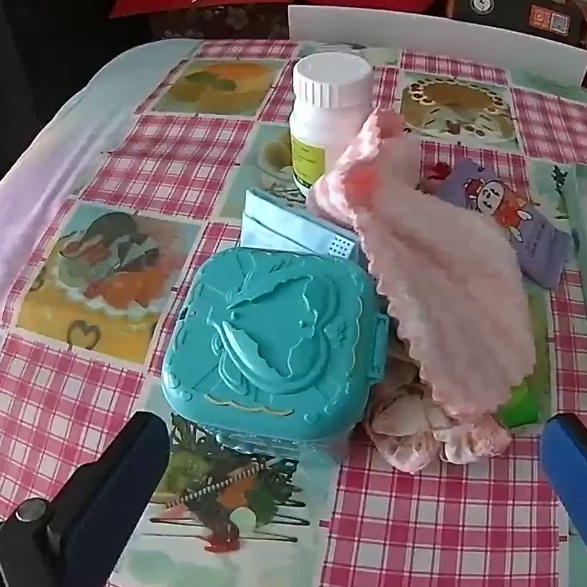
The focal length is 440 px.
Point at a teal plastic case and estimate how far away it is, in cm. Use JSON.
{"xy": [277, 349], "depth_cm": 16.1}
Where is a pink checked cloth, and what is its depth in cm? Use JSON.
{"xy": [447, 274], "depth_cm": 22.2}
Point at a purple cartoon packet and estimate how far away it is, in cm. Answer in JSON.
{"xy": [543, 249], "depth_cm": 29.1}
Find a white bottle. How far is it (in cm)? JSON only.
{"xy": [328, 81], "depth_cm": 24.4}
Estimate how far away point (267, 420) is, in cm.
15.0
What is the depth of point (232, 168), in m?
0.343
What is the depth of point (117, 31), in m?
0.594
